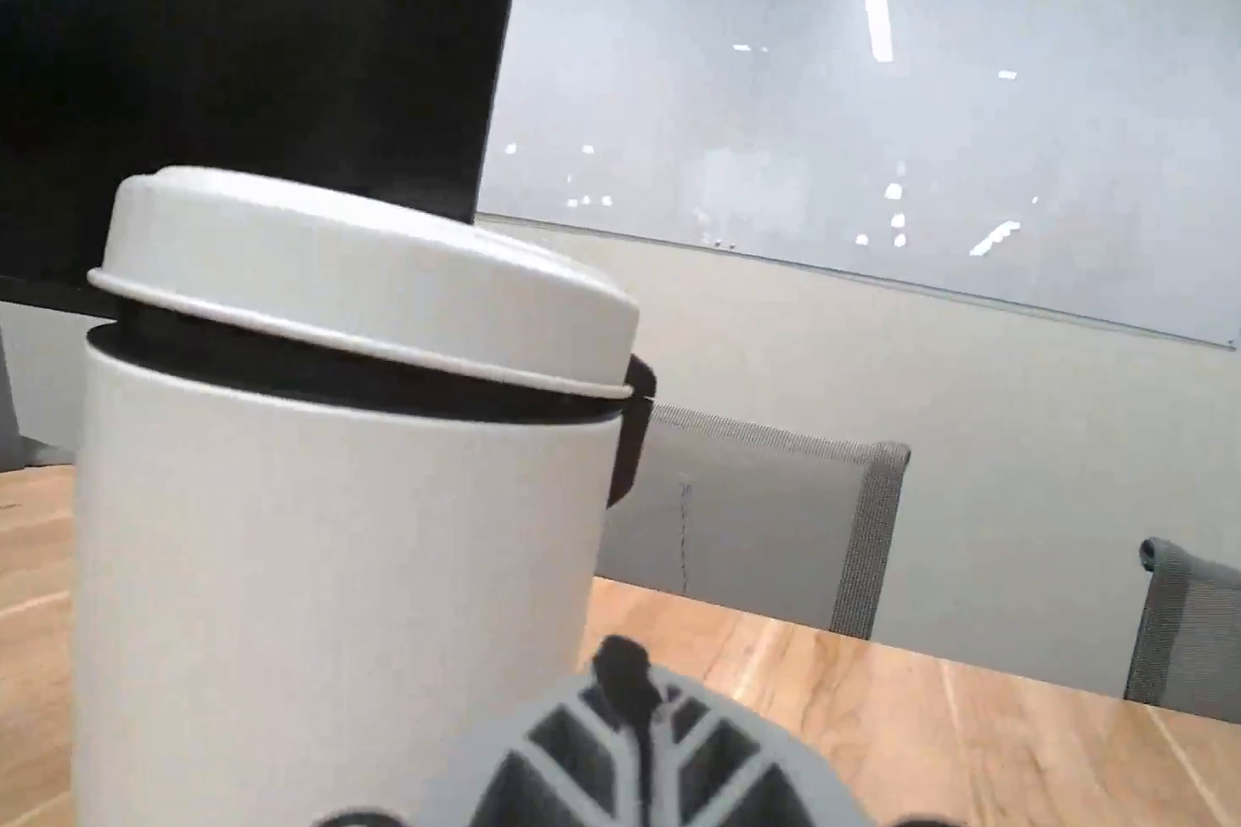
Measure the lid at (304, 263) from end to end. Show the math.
True span ~ 14.4 cm
Edges: (110, 222), (634, 333)
Span in the image = sqrt((634 - 110)**2 + (333 - 222)**2) = 536 px
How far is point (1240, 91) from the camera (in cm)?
199.1
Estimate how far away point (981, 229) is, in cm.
224.1
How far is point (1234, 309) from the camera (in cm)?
206.1
